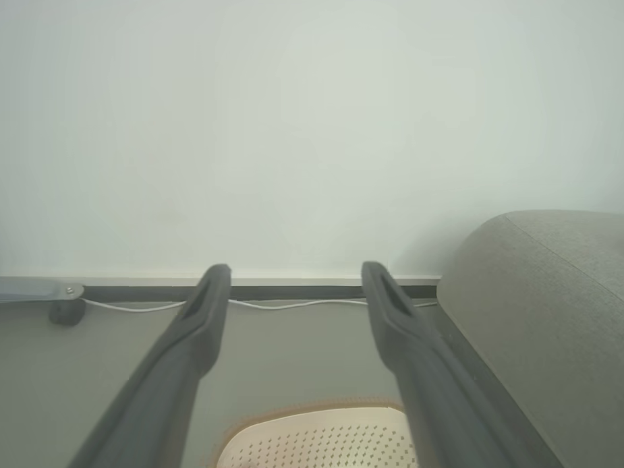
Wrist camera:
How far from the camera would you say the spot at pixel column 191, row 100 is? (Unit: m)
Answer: 0.531 m
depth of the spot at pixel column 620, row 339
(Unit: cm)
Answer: 39.2 cm
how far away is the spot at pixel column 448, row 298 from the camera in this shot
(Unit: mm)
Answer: 684 mm
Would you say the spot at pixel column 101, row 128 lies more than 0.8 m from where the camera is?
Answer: no
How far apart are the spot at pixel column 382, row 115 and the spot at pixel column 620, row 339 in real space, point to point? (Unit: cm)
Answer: 48.2 cm
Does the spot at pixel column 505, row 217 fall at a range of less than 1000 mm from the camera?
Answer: yes
